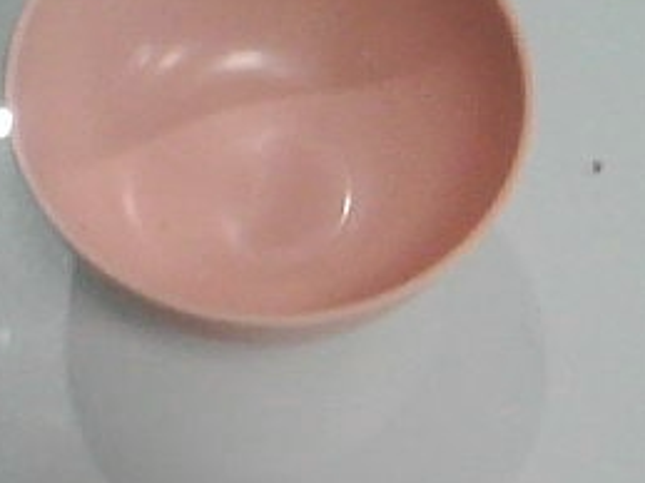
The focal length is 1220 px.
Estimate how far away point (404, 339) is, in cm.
34.8
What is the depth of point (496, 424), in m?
0.339
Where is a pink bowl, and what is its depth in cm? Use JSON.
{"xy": [267, 73], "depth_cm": 35.6}
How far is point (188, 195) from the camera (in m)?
0.352
